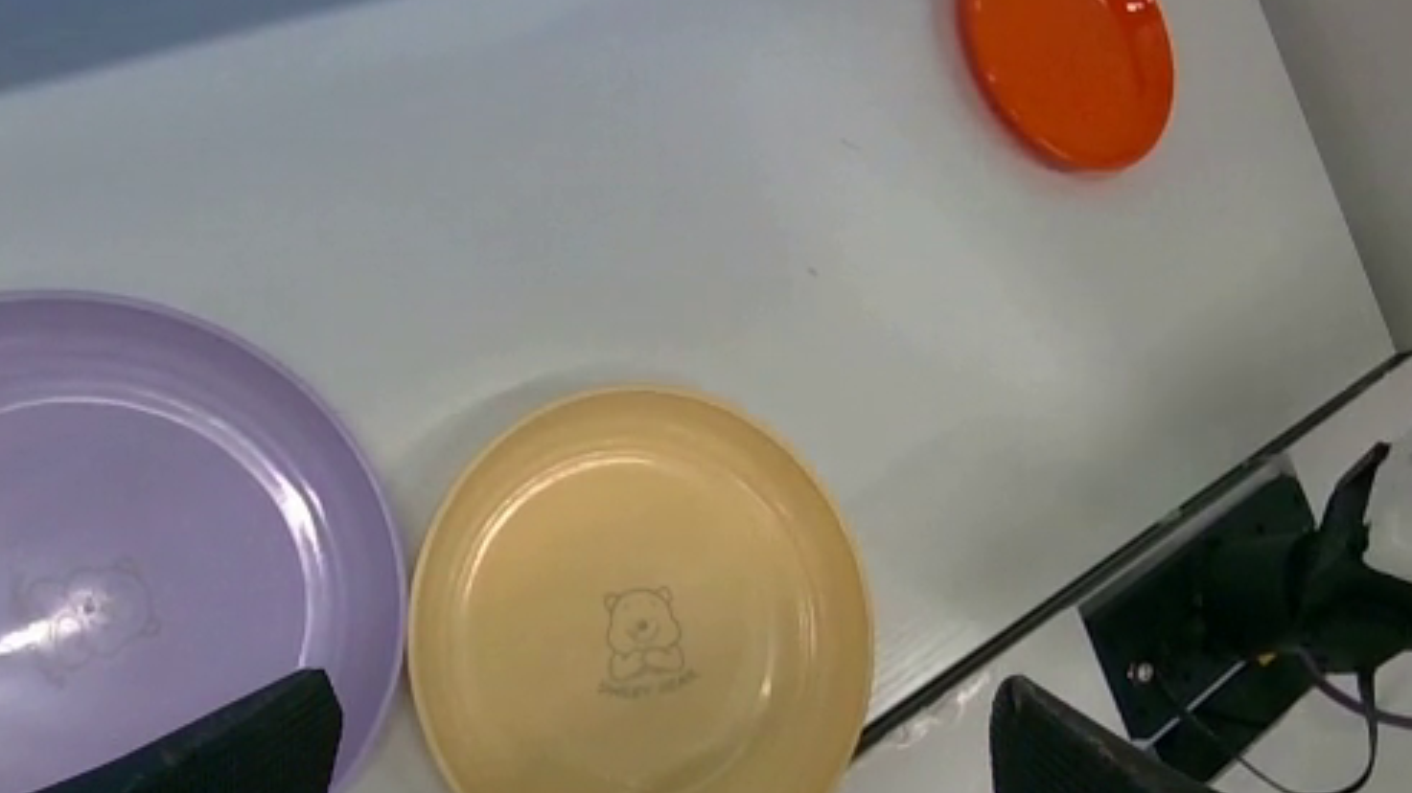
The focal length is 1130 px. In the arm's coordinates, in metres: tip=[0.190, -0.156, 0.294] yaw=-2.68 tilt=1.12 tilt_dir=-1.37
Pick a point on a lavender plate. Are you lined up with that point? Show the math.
Lavender plate: pixel (73, 515)
Going straight down, the gripper lands at: (307, 732)
Error right in the picture ≈ -0.079 m
Error up in the picture ≈ 0.068 m
Picture right, in the arm's axes = (cos(yaw), sin(yaw)) = (cos(-2.68), sin(-2.68)) = (-0.895, -0.445)
Picture up, in the arm's axes = (-sin(yaw), cos(yaw)) = (0.445, -0.895)
Move = error right × picture right + error up × picture up = -0.079 × (-0.895, -0.445) + 0.068 × (0.445, -0.895) = (0.101, -0.026) m
Goal = tip + move = (0.190, -0.156) + (0.101, -0.026) = (0.291, -0.182) m
Length of the move = √(0.101² + (-0.026)²) = 0.104 m
Lined up (within 0.02 m)? 0.104 ≥ 0.02, so no
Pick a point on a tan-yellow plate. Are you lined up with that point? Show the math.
Tan-yellow plate: pixel (639, 624)
Going straight down, the gripper lands at: (307, 732)
Error right in the picture ≈ 0.126 m
Error up in the picture ≈ 0.045 m
Picture right, in the arm's axes = (cos(yaw), sin(yaw)) = (cos(-2.68), sin(-2.68)) = (-0.895, -0.445)
Picture up, in the arm's axes = (-sin(yaw), cos(yaw)) = (0.445, -0.895)
Move = error right × picture right + error up × picture up = 0.126 × (-0.895, -0.445) + 0.045 × (0.445, -0.895) = (-0.093, -0.096) m
Goal = tip + move = (0.190, -0.156) + (-0.093, -0.096) = (0.097, -0.252) m
Length of the move = √((-0.093)² + (-0.096)²) = 0.134 m
Lined up (within 0.02 m)? 0.134 ≥ 0.02, so no
